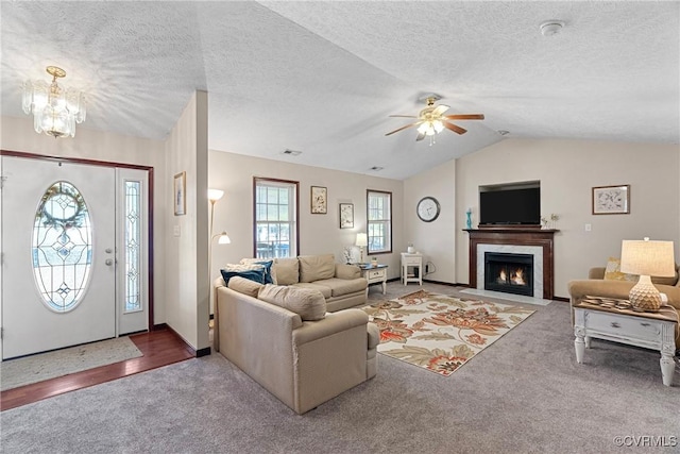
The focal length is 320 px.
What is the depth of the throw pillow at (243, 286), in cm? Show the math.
Edge pixels: (228, 281), (259, 291)
Actual size ≈ 32.0 cm
Apparent size = sqrt((259 - 228)^2 + (291 - 281)^2) = 33 px
Depth = focal length * actual size / apparent size = 320 * 32.0 / 33 = 310.3 cm
